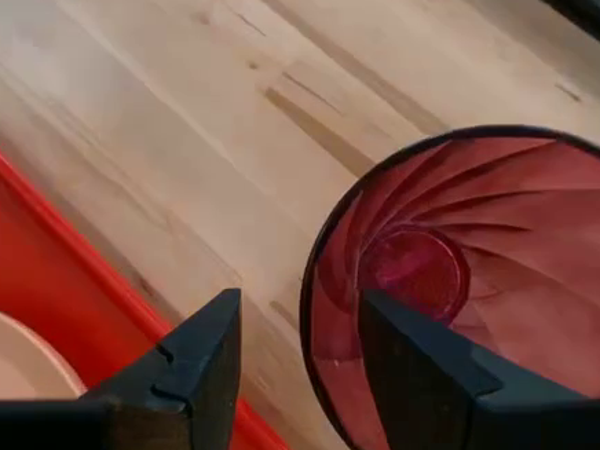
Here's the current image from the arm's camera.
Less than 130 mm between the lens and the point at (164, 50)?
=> nope
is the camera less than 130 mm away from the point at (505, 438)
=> yep
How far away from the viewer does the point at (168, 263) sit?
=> 277 mm
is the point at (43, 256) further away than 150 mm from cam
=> yep
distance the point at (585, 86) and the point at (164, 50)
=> 248 mm
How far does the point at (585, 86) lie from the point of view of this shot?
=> 256 mm
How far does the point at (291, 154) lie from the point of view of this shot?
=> 272 mm
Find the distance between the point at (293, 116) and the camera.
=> 273 mm
